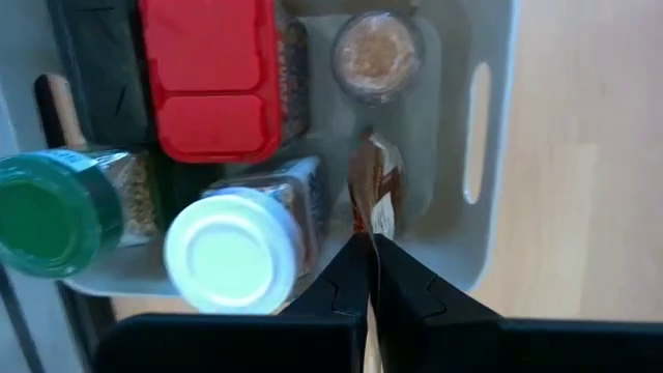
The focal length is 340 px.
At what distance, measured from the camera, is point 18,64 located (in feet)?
0.46

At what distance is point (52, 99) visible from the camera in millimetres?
156

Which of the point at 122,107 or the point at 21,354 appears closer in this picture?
the point at 122,107

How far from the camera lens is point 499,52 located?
0.379 feet

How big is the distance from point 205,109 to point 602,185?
8.73 inches

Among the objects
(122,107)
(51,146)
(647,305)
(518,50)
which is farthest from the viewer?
(647,305)

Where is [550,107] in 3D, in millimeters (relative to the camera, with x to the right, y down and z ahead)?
(123, -47, 189)

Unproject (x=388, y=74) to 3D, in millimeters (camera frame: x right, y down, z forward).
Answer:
(22, -48, 137)

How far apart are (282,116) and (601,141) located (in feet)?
0.61

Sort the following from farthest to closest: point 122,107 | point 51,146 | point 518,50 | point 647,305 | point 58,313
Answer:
point 58,313 > point 647,305 > point 518,50 > point 51,146 > point 122,107

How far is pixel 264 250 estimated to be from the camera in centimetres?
10.7

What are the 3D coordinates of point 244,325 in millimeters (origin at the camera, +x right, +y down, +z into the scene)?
(-9, 14, 35)

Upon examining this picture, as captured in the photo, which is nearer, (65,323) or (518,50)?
(518,50)

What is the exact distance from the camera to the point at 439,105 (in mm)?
193

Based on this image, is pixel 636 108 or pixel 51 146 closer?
pixel 51 146

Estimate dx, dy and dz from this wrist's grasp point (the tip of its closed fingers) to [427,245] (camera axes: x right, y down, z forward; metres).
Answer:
(0.049, 0.016, 0.105)

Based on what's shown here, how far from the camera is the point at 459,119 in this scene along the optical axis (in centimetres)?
19.5

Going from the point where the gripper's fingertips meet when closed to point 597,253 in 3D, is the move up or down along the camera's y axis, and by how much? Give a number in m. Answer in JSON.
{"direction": "down", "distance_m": 0.021}

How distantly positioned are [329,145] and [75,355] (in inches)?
10.60

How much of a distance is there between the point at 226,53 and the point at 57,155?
0.07 meters

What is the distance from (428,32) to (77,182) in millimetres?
176

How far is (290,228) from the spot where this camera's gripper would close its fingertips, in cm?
2.6

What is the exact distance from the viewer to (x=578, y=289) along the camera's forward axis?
0.707ft

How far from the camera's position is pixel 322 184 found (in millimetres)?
191

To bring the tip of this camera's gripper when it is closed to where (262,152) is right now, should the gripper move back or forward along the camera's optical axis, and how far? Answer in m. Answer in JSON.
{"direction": "forward", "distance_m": 0.018}

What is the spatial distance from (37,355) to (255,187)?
29.6 cm

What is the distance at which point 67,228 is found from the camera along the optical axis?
0.11 metres
